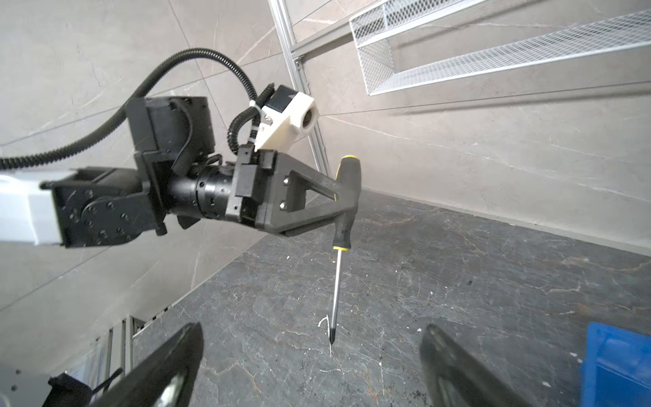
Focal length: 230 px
Suppose you drive the end effector forward by 0.27m. Would you still come up short of the screwdriver near (349, 173)?
no

